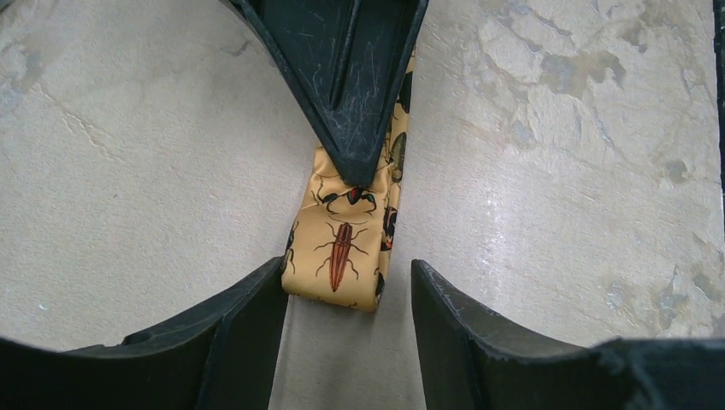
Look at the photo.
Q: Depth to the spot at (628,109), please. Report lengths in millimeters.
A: Looks like 194 millimeters.
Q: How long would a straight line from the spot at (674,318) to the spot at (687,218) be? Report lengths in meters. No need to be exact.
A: About 0.05 meters, straight-line.
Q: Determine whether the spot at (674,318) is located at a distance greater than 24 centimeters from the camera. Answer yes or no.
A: no
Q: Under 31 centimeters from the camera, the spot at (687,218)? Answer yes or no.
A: yes
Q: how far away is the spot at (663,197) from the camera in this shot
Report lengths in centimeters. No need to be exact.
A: 18 centimeters or so.
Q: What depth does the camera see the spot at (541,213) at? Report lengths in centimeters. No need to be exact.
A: 18 centimeters, roughly.
